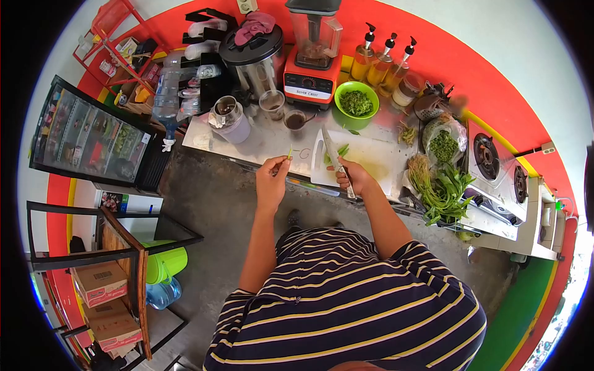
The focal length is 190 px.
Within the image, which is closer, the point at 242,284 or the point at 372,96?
the point at 242,284

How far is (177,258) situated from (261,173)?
4.590 feet

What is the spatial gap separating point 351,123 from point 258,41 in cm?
49.3

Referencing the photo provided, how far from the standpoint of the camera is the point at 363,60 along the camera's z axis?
55.0cm

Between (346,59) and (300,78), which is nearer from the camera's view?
(300,78)

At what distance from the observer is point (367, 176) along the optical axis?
0.524m

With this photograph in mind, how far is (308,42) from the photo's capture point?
470mm

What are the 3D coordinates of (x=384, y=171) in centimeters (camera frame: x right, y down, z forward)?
(28.2, -6.2, 66.8)

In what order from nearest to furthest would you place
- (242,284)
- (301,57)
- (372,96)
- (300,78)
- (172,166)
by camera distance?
(242,284), (301,57), (300,78), (372,96), (172,166)

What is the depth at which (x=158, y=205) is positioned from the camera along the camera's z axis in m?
1.341

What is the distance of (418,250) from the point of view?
340 mm

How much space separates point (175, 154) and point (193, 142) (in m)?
1.126

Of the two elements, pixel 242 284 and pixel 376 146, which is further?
pixel 376 146

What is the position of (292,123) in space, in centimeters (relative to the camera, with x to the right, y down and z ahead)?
(-5.6, -22.6, 64.2)

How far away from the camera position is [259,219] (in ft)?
1.362

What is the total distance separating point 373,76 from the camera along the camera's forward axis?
619mm

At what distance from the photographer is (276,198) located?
428 millimetres

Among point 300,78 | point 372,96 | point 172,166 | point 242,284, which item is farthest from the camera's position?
point 172,166

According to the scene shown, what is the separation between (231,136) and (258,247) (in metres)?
0.463

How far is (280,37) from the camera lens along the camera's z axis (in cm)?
44.6

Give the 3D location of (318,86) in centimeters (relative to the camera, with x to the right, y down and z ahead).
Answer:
(3.2, -34.6, 58.1)

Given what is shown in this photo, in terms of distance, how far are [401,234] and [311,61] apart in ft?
1.917

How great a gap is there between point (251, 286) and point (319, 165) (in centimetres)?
45.9
